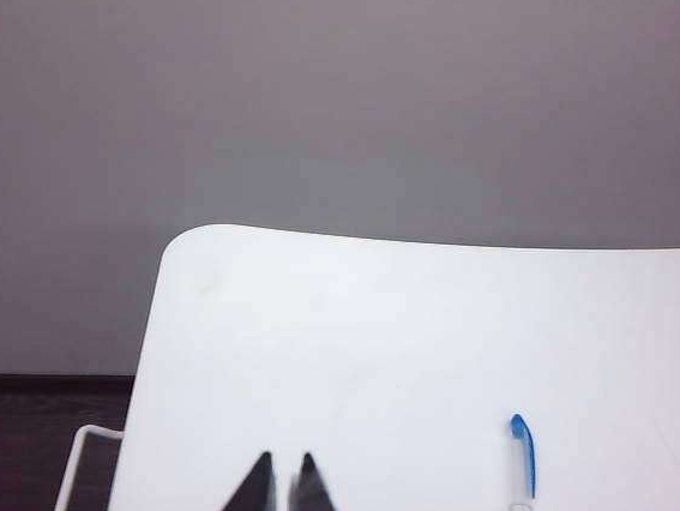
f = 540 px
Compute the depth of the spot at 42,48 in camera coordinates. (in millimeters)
686 mm
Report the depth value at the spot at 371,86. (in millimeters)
749 mm
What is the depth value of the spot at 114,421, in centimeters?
107.5 cm
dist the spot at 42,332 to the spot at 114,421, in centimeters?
22.2 cm
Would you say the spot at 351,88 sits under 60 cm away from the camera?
No
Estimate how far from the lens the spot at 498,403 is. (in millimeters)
363 mm
